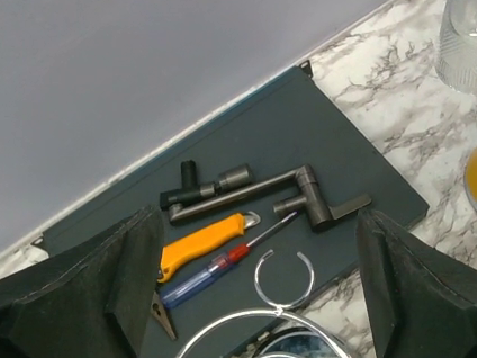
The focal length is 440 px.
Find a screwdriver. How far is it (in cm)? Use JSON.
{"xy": [227, 260], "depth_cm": 52.8}
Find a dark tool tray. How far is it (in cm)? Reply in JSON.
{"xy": [288, 127], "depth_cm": 61.7}
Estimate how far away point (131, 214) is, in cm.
60.1
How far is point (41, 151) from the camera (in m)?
0.584
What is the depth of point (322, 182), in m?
0.570
